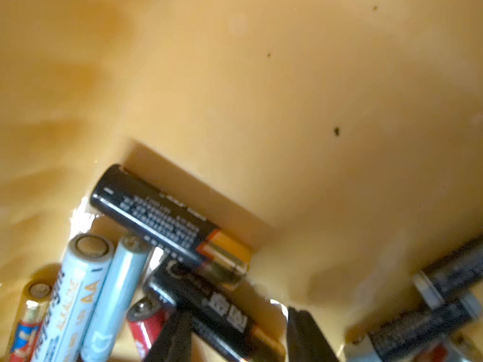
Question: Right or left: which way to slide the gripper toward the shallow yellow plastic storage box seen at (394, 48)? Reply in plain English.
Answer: To line up with the shallow yellow plastic storage box seen at (394, 48), the gripper must shift right.

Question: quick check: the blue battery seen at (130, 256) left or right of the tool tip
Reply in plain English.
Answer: From the hand's current position, the blue battery seen at (130, 256) is to the left.

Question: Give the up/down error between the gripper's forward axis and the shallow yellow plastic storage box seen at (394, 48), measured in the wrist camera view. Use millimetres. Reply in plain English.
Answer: On the wrist cam picture, the shallow yellow plastic storage box seen at (394, 48) is away from where the fingers aim, vertically, by 72 mm up.

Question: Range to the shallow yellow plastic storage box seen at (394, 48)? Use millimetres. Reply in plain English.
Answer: In this image, the depth of the shallow yellow plastic storage box seen at (394, 48) is roughly 86 mm.

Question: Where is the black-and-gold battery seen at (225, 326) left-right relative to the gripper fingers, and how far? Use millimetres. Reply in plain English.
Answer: The off-center distance of the black-and-gold battery seen at (225, 326) from the gripper centerline is 4 mm to the left.

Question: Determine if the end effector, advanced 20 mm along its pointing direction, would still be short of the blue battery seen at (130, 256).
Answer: nope

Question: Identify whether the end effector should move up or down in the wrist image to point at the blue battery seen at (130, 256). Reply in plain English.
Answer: In image space, the end effector points at the blue battery seen at (130, 256) after moving up.

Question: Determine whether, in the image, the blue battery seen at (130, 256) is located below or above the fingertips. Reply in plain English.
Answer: In the image, the blue battery seen at (130, 256) is above the fingertips.

